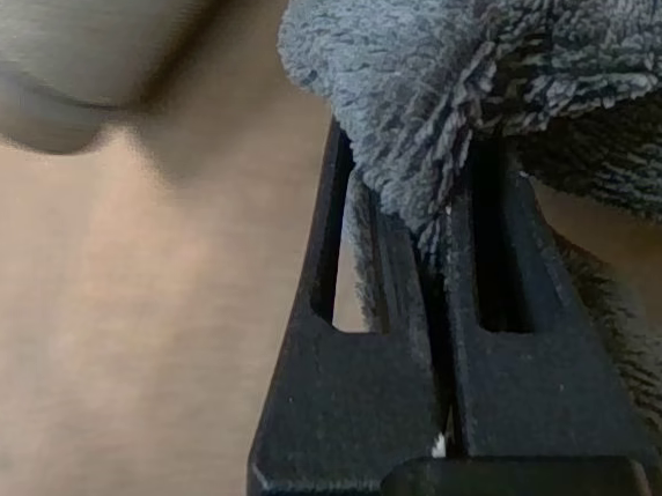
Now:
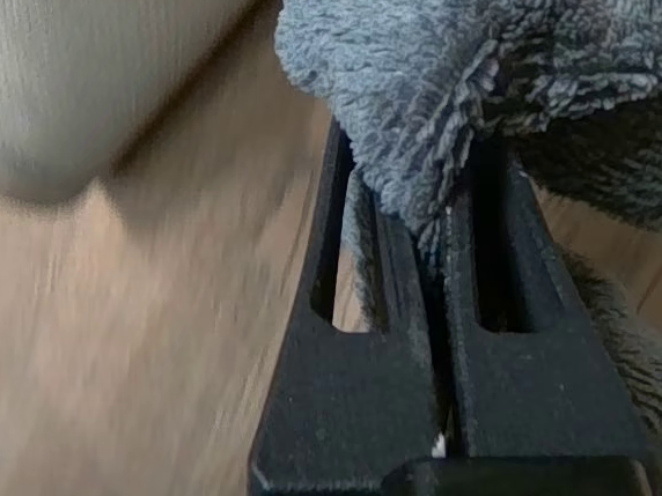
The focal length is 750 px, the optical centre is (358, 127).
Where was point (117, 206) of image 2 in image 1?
[144, 152]
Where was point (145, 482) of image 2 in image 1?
[189, 486]
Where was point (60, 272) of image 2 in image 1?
[79, 235]
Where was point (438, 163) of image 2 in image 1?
moved
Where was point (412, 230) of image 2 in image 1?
on the gripper
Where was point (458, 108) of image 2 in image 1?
moved
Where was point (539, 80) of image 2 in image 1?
on the gripper
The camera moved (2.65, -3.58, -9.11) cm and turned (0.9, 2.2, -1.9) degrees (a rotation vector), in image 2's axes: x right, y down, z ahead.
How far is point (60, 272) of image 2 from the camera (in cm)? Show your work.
In image 1: (79, 235)
Lens distortion: small
Corrected for the turn = (79, 235) rotated by (-0.9, -2.2, 1.9) degrees = (41, 239)
Parallax in y = 239 - 272 = -33 px
Pixels from centre = 239 - 127 = 112 px
Depth = (focal length * move down - pixels from centre * move ahead) / parallax = (750 * (-3.58) - 112 * (-9.11)) / (-33) = (-2685 - (-1020.32)) / (-33) = -1664.68 / (-33) = 50.4 cm
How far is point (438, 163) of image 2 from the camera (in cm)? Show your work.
In image 1: it moved, so can't triangulate
Depth: about 10.4 cm
